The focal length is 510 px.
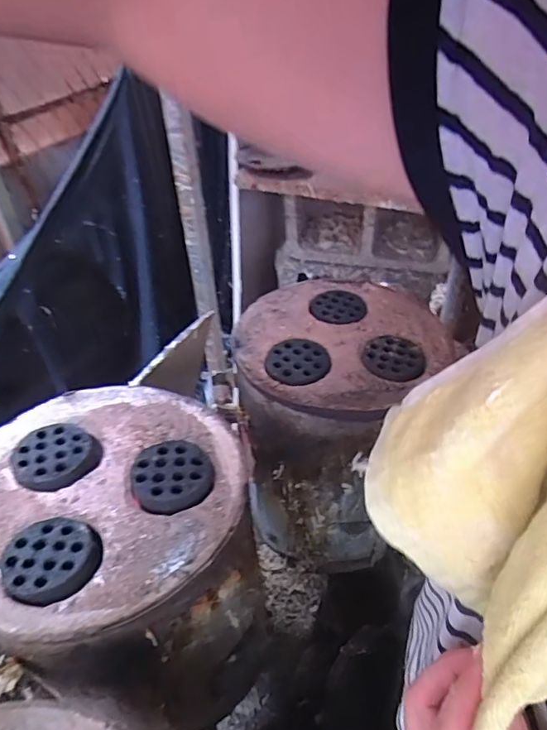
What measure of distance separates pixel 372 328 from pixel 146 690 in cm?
65.2

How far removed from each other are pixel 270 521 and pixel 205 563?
0.46m

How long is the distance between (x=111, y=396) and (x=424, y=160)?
0.66m

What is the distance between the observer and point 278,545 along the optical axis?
40.60 inches

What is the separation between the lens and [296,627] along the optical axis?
940 millimetres

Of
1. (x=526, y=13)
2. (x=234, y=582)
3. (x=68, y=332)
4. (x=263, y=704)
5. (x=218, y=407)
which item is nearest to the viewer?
(x=526, y=13)

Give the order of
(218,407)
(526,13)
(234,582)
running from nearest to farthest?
1. (526,13)
2. (234,582)
3. (218,407)

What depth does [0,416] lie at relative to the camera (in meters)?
1.43

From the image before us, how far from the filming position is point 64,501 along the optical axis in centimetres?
65.1

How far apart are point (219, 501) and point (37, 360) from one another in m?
1.06

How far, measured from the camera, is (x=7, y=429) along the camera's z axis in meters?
0.73

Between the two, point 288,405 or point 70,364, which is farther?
point 70,364

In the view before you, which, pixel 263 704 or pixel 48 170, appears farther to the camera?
pixel 48 170

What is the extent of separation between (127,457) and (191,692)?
1.153 ft

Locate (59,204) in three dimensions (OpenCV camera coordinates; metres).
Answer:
(-0.514, -0.375, 1.385)

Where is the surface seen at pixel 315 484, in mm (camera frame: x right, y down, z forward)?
(73, 209, 856)

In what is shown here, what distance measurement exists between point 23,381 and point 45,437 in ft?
2.78

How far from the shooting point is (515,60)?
16.9 cm

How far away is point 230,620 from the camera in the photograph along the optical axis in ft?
2.20

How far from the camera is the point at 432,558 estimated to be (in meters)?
0.22

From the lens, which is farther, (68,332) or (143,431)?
(68,332)

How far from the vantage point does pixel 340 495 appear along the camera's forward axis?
860 mm

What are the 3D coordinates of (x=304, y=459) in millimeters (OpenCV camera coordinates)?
(53, 160, 826)
